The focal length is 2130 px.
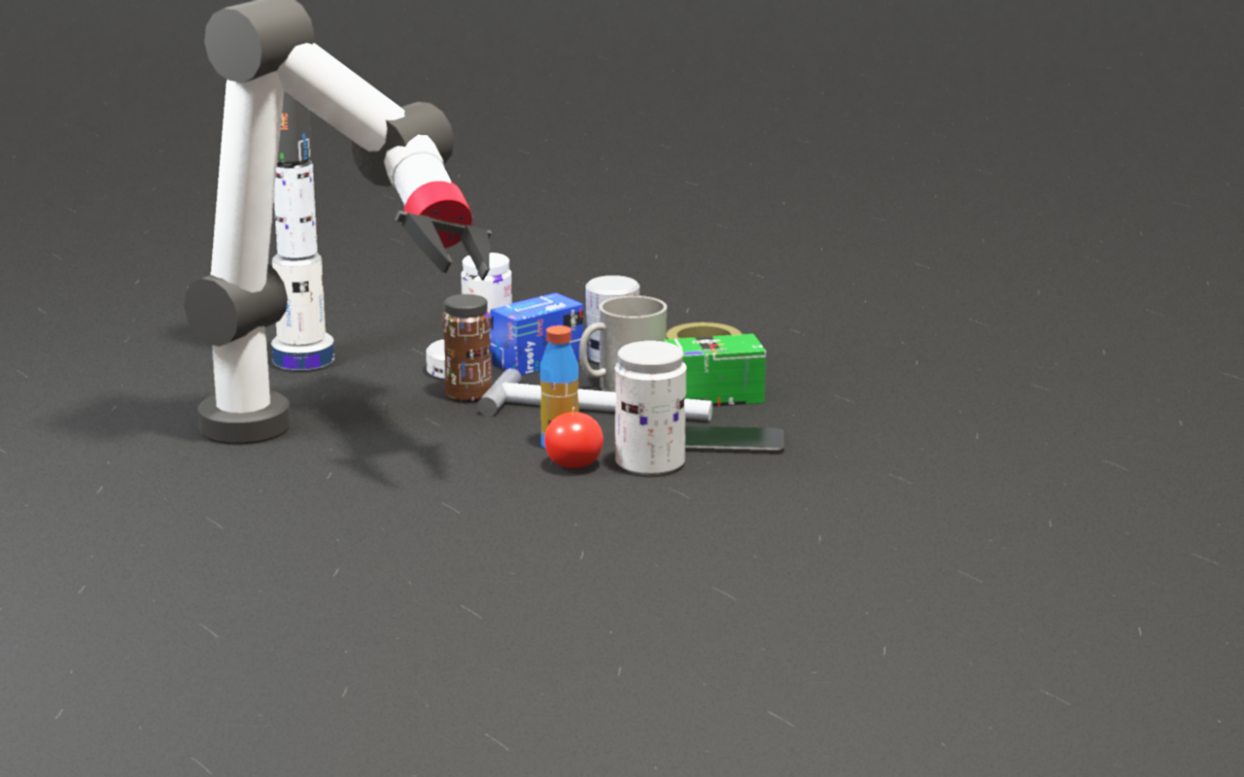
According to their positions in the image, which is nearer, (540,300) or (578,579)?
(578,579)

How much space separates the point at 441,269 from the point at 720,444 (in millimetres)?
446

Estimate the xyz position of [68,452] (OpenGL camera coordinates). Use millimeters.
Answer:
(-696, -80, -2676)

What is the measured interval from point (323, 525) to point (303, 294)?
1.760ft

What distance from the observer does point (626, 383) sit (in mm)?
2568

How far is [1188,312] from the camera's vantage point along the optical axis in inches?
125.24

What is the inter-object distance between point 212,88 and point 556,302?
73.70 inches

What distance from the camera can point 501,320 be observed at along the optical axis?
2.929 metres

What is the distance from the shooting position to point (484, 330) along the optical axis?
2807 mm

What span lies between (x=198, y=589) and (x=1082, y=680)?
0.941 m

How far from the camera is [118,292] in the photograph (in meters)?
3.274

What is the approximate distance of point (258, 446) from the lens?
2.694m

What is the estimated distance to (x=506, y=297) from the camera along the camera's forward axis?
2972 millimetres

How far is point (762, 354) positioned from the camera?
2.807m

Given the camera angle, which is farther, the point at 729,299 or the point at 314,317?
the point at 729,299

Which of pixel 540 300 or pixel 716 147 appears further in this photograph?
pixel 716 147

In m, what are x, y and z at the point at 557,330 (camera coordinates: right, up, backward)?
(-0.080, 0.072, -2.644)
